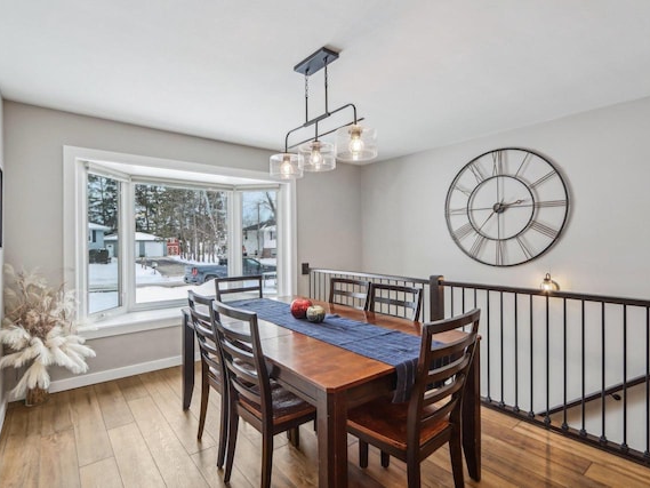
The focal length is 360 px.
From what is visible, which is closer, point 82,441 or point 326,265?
point 82,441

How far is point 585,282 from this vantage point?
10.9 ft

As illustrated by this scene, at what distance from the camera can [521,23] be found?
195 centimetres

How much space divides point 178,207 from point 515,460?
3.83 metres

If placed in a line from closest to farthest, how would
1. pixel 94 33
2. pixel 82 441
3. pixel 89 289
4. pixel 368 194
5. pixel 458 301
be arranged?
pixel 94 33
pixel 82 441
pixel 89 289
pixel 458 301
pixel 368 194

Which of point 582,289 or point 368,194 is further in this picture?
point 368,194

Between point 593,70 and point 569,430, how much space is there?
238 centimetres

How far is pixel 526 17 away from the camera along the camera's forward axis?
1900 mm

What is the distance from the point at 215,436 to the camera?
2.36m

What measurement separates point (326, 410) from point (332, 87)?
222 cm

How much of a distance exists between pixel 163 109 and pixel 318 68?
148cm

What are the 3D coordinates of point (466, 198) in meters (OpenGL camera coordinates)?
(1.60, 0.52, -4.13)

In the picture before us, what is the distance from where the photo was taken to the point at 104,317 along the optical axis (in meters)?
3.46

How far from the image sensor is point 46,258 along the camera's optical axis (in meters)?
2.94

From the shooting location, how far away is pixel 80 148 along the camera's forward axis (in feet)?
10.2

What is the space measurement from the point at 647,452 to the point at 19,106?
4.88 m

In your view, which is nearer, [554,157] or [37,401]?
[37,401]

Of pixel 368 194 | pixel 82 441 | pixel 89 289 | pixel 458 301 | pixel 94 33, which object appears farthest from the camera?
pixel 368 194

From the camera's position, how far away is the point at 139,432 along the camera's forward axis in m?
2.41

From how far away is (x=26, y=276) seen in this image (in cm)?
276

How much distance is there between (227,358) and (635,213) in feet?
11.0

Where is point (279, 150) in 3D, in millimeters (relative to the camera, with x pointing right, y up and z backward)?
(-561, 1146, -4400)

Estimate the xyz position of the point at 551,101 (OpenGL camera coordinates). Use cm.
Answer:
(186, 117, -302)
